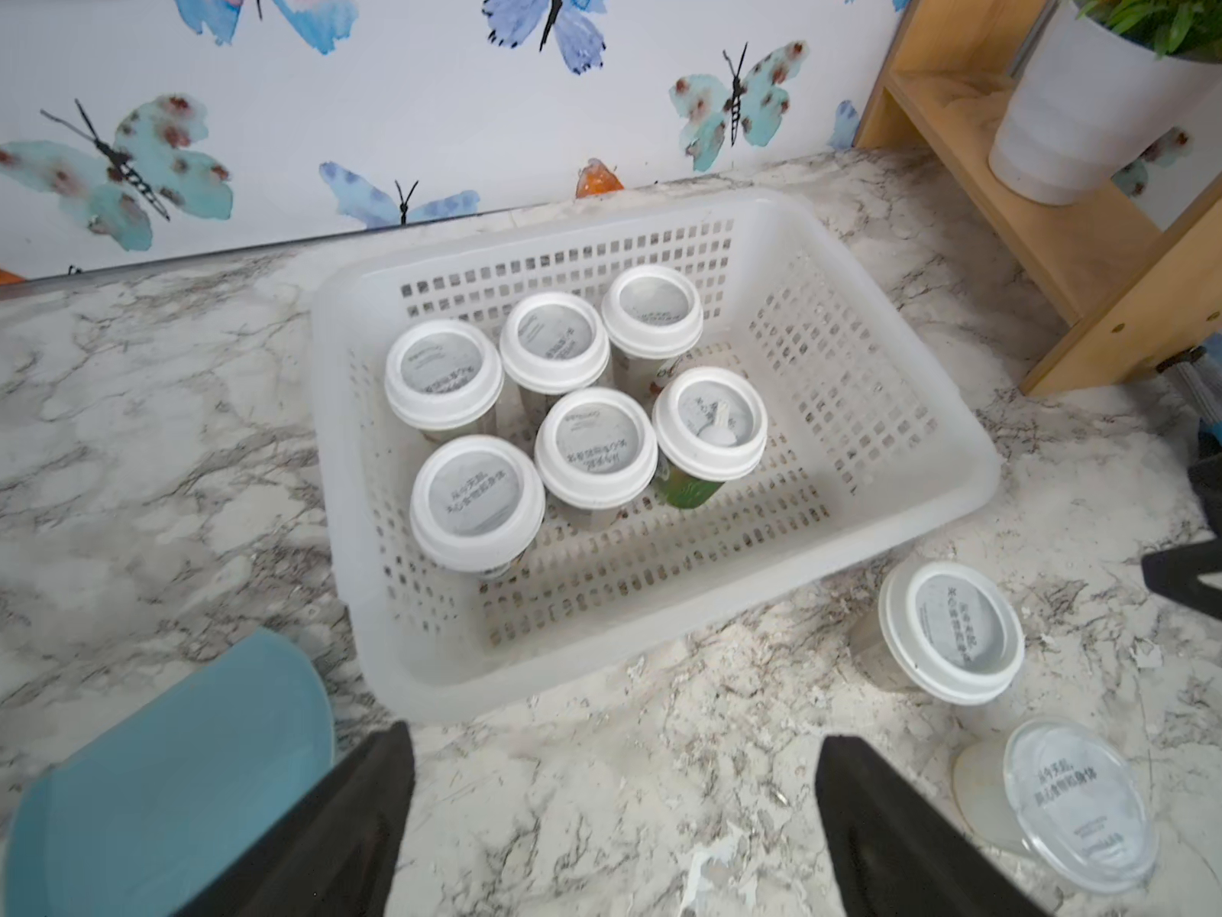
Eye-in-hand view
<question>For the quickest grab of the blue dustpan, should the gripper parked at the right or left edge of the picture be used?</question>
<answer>left</answer>
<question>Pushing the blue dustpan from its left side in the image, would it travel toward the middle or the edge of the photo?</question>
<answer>the middle</answer>
